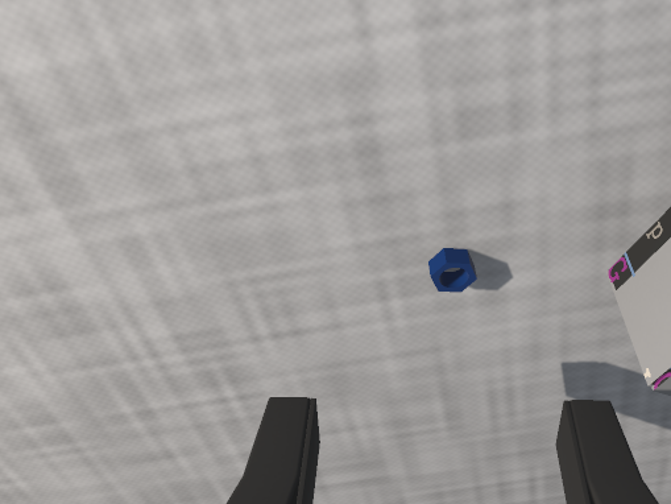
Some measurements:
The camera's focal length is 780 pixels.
Q1. depth of pixel (386, 178)
A1. 165 millimetres

Q2. depth of the nut at (456, 277)
A2. 184 millimetres

Q3. depth of pixel (510, 378)
A3. 217 millimetres

Q4. depth of pixel (497, 235)
A4. 177 millimetres

Q5. depth of pixel (15, 430)
A5. 226 millimetres

Q6. depth of pixel (32, 314)
A6. 192 millimetres

